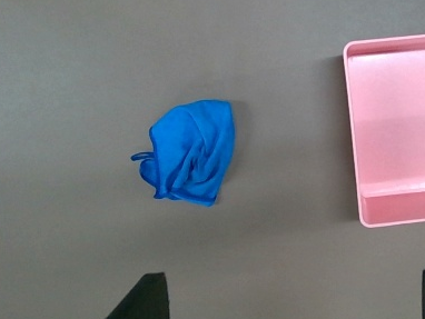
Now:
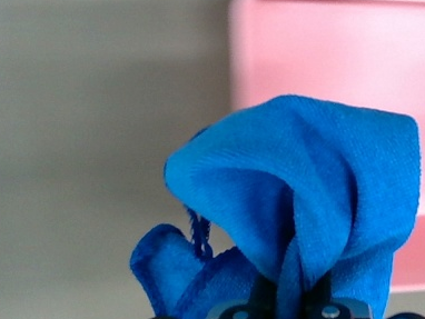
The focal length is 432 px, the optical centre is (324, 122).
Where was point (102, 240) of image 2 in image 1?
[266, 217]
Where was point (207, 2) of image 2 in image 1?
[322, 60]
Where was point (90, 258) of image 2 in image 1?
[258, 231]
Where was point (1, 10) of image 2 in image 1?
[216, 79]
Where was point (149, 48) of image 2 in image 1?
[292, 90]
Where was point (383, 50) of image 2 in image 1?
out of view
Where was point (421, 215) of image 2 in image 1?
out of view
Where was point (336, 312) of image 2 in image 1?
on the gripper
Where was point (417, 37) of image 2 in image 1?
out of view
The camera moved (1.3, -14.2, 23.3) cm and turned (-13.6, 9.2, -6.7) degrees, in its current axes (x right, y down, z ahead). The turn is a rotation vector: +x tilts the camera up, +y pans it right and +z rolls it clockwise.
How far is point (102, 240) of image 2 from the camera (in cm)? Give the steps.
Same point in image 1: (266, 217)
Lens distortion: small
Corrected for the turn = (266, 217) rotated by (13.6, -9.2, 6.7) degrees = (190, 103)
Shift in y = 103 - 240 = -137 px
Pixels from centre = 103 - 122 = -19 px
Depth = (focal length · move down - pixels from centre · move ahead) / shift = (432 · (-14.2) - (-19) · 23.3) / (-137) = (-6134.4 - (-442.7)) / (-137) = -5691.7 / (-137) = 41.5 cm
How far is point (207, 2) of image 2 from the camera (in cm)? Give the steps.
Same point in image 1: (322, 60)
Lens distortion: small
Corrected for the turn = (322, 60) rotated by (13.6, -9.2, 6.7) degrees = (264, -56)
Shift in y = -56 - 2 = -58 px
Pixels from centre = -56 - 122 = -178 px
Depth = (focal length · move down - pixels from centre · move ahead) / shift = (432 · (-14.2) - (-178) · 23.3) / (-58) = (-6134.4 - (-4147.4)) / (-58) = -1987 / (-58) = 34.3 cm
